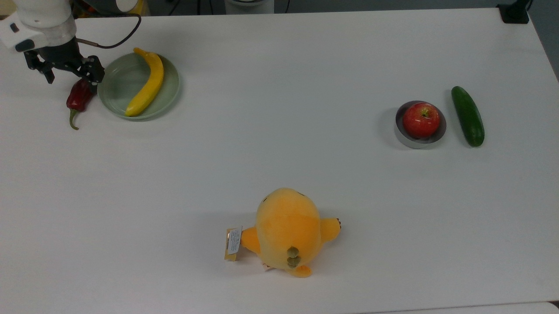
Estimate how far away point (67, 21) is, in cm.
71.0
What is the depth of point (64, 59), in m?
0.775
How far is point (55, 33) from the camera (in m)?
0.707
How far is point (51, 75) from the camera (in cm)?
87.5
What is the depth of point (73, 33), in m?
0.745
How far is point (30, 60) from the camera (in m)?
0.816
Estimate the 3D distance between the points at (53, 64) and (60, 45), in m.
0.080
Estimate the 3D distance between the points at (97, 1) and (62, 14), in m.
0.079
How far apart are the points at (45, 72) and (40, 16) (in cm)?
20.9
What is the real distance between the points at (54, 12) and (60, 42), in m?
0.067
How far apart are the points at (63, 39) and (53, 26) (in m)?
0.037
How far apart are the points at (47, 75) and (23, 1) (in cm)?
25.0
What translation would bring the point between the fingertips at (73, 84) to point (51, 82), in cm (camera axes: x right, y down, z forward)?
-4.3, -0.3, -1.3
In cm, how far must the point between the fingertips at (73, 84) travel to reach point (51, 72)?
4.8
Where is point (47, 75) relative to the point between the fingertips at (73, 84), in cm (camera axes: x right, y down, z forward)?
-3.6, -1.2, -3.7
